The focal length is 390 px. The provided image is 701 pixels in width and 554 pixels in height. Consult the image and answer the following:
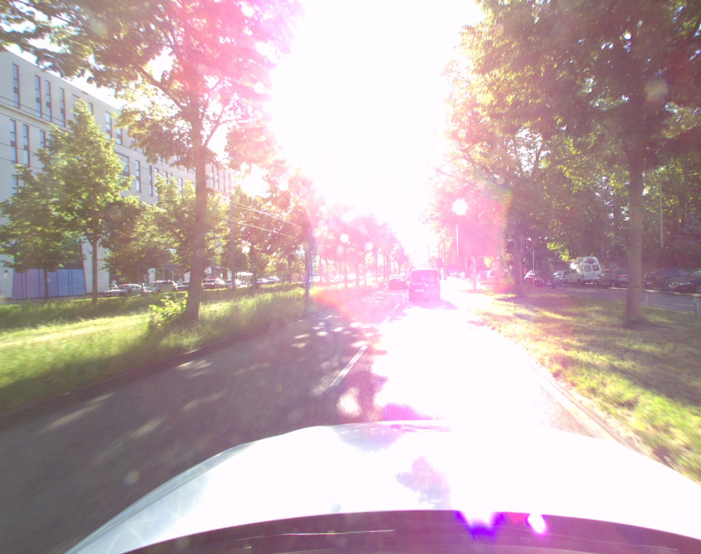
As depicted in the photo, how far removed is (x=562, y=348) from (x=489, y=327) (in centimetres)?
380

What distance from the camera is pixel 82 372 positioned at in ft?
20.5

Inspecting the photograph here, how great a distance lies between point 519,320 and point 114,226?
21.6 m

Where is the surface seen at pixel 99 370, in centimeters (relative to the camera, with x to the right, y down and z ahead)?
(-342, 129, 623)

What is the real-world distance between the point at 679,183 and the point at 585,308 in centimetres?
3439

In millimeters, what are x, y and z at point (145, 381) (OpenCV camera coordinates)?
(-2951, 1531, 6479)

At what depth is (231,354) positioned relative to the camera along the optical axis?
8338 millimetres

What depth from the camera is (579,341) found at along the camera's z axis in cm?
708

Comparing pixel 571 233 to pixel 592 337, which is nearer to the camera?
pixel 592 337

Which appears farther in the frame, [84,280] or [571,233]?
[84,280]

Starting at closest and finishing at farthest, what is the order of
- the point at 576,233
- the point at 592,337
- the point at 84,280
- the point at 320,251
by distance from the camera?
the point at 592,337, the point at 576,233, the point at 84,280, the point at 320,251

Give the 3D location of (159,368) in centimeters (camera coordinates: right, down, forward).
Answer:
(-301, 146, 705)

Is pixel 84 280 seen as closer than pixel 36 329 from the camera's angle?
No

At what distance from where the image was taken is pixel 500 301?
54.0 feet

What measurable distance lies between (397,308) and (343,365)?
11.1 meters

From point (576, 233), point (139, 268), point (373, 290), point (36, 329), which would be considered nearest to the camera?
point (36, 329)

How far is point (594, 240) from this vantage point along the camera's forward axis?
38.2 m

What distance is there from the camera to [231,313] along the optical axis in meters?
12.7

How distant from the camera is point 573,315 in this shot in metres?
11.2

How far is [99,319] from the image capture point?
17.0 m

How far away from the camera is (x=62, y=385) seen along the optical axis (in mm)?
5707

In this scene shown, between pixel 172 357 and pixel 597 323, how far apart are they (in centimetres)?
978

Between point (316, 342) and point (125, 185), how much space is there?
696 inches
